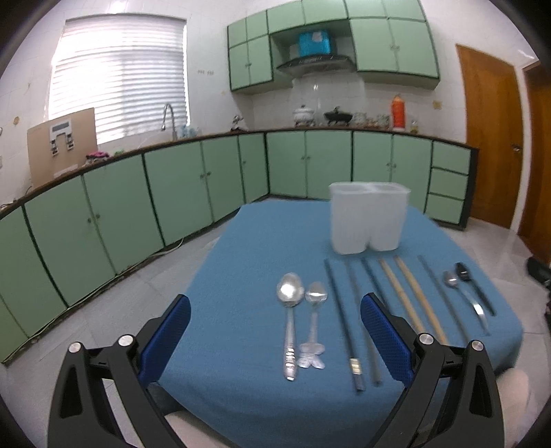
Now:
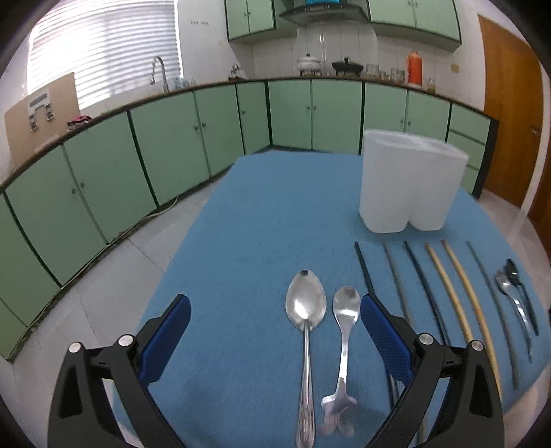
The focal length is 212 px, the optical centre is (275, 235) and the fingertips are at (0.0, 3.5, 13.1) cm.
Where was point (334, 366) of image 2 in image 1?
[308, 326]
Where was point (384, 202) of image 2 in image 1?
[345, 232]
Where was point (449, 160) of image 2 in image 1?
[392, 196]
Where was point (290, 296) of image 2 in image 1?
[280, 287]
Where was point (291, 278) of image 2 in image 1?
[281, 280]
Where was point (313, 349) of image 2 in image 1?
[294, 317]
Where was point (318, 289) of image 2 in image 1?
[298, 282]
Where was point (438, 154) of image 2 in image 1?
[381, 194]
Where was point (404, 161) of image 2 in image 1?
[355, 203]
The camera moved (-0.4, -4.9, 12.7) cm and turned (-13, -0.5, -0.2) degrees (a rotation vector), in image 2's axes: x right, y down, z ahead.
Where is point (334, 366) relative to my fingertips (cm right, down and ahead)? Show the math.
Match in image 1: (308, 326)
Lens distortion: too large to triangulate
Depth by eye ≈ 14.4 cm
Right of the camera ≈ 4.7 cm
Down from the camera ≈ 10.7 cm
From the fingertips = (right, down, depth) − fingertips = (4.7, 10.7, 14.4) − (0.0, 3.5, 13.1) = (4.7, 7.2, 1.3) cm
Would the fingertips close on that exact spot? no
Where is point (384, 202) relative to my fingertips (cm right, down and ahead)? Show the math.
Match in image 1: (345, 232)
Lens distortion: too large to triangulate
Depth by eye ≈ 23.4 cm
Right of the camera ≈ 13.4 cm
Down from the camera ≈ -4.0 cm
From the fingertips = (right, down, depth) − fingertips = (13.4, -4.0, 23.4) − (0.0, 3.5, 13.1) = (13.4, -7.5, 10.3) cm
Would the fingertips close on that exact spot? no
